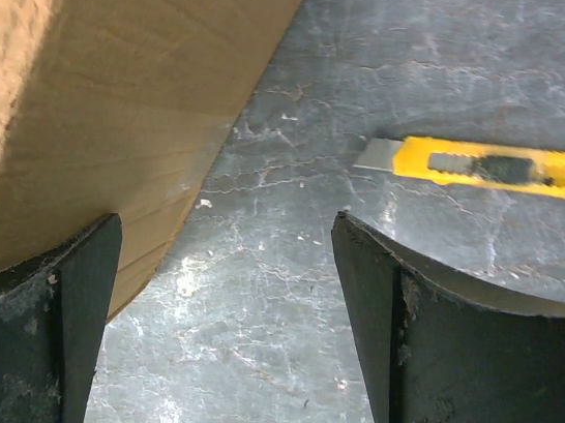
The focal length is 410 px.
The yellow utility knife @ (442, 161) lies to the gripper's right.
